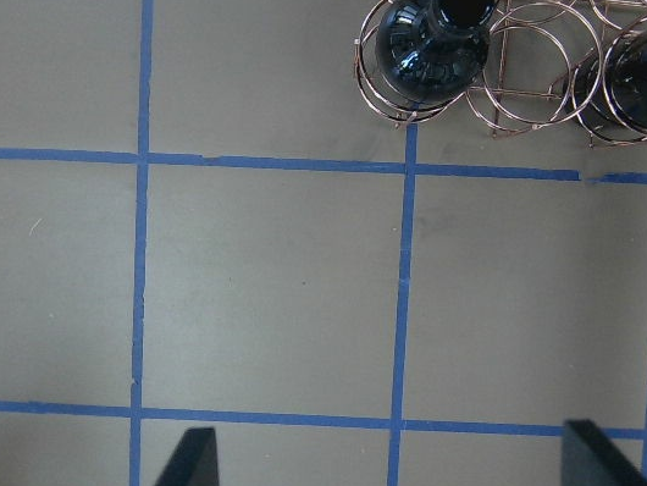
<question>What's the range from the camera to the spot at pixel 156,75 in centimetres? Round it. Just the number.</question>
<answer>51</answer>
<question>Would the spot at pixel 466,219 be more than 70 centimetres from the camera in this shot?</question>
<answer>No.</answer>
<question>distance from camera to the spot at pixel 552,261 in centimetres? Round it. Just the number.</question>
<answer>51</answer>
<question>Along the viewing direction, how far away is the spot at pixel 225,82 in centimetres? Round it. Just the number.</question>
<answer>51</answer>
